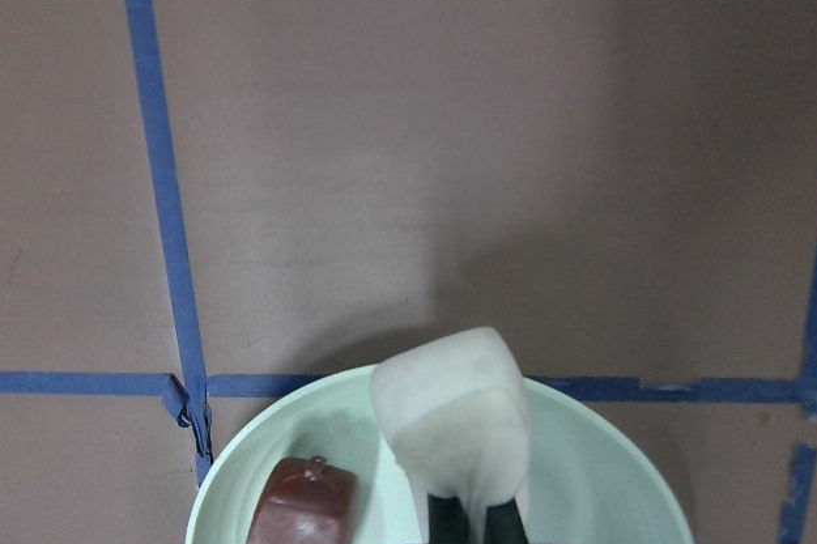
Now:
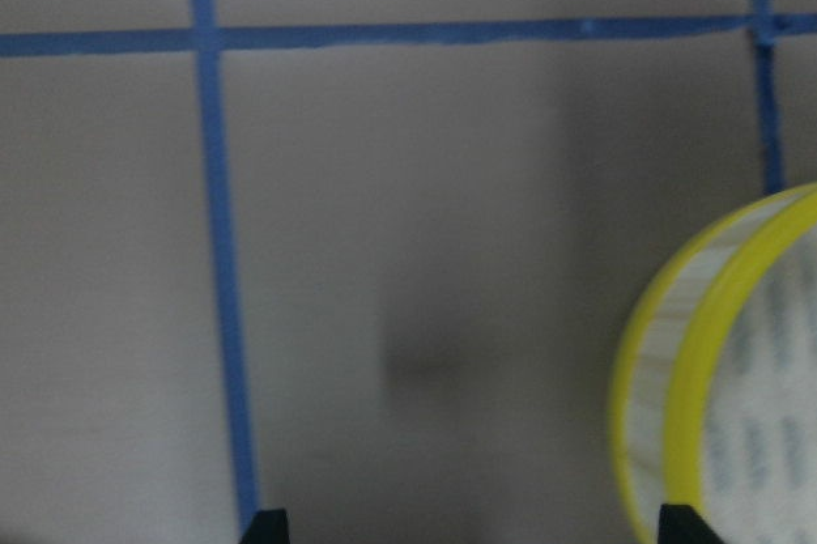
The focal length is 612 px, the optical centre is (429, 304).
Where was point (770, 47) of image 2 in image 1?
out of view
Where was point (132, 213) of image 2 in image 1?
out of view
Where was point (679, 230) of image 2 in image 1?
out of view
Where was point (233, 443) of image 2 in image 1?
out of view
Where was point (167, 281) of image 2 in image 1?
out of view
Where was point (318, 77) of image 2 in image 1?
out of view
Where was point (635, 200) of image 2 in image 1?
out of view
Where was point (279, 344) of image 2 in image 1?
out of view
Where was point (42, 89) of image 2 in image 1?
out of view
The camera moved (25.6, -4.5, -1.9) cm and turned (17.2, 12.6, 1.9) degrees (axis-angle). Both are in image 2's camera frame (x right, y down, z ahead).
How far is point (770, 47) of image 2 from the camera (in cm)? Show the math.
Match in image 1: out of view, so can't triangulate
Depth by eye ≈ 30.0 cm
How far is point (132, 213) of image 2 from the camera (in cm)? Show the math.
Match in image 1: out of view, so can't triangulate
Depth by eye ≈ 26.6 cm
